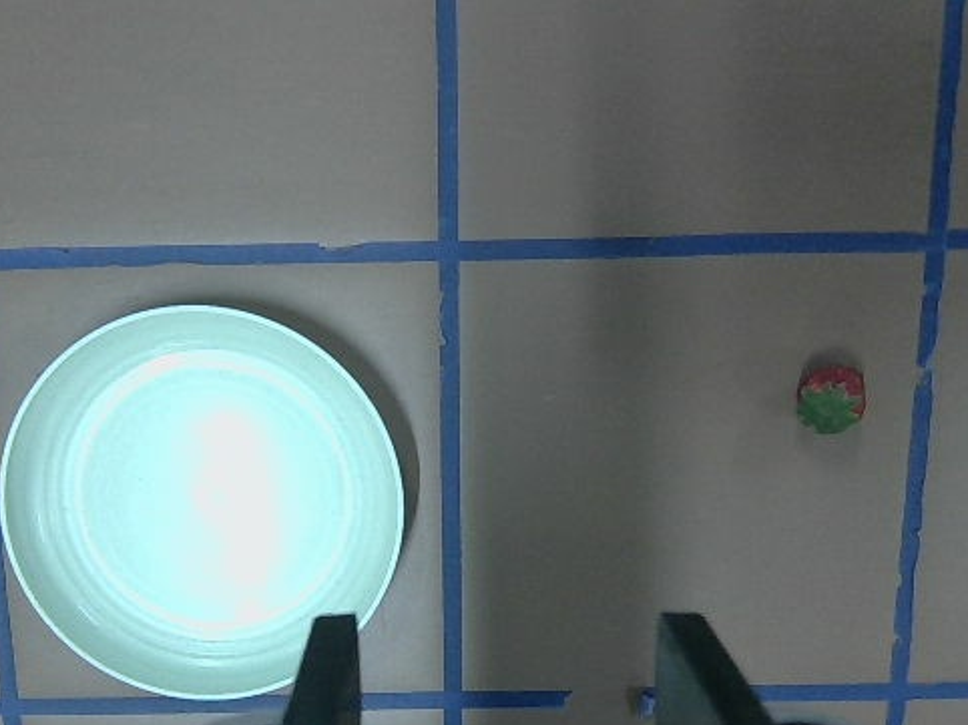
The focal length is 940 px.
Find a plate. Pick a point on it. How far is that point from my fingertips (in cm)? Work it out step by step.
Where the fingertips would meet: at (511, 670), depth ≈ 15.9 cm
Plate: at (201, 497), depth ≈ 47.5 cm
Forward = object depth - fingertip depth = 47.5 - 15.9 = 31.6 cm
Right of the fingertips ≈ -13.4 cm
Down from the fingertips ≈ -1.1 cm
Total distance = √(forward² + right² + down²) = √(31.6² + (-13.4)² + (-1.1)²) = 34.3 cm
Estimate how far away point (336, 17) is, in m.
0.438
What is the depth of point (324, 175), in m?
0.452
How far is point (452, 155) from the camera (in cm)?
45.0
